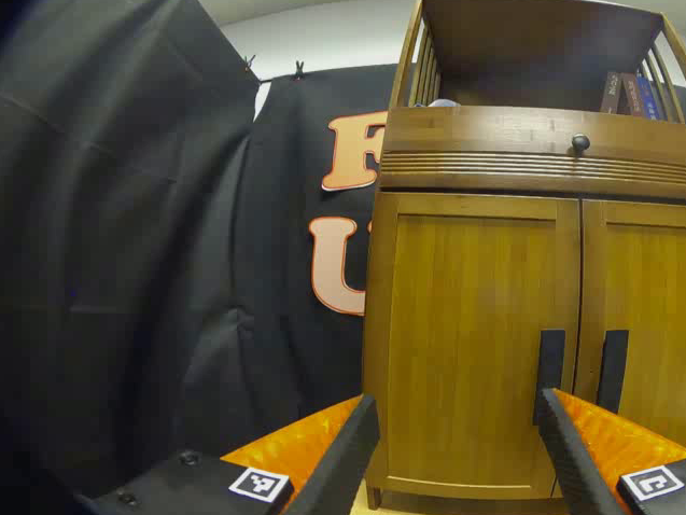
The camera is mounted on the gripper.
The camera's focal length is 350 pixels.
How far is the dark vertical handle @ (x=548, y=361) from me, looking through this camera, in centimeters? 34.4
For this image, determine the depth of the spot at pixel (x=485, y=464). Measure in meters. 0.381
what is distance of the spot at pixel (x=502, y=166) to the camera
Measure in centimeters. 41.4
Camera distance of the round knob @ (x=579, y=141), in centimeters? 36.1
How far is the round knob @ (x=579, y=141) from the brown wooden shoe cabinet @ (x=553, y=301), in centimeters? 25.7
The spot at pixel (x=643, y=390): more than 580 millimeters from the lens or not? no
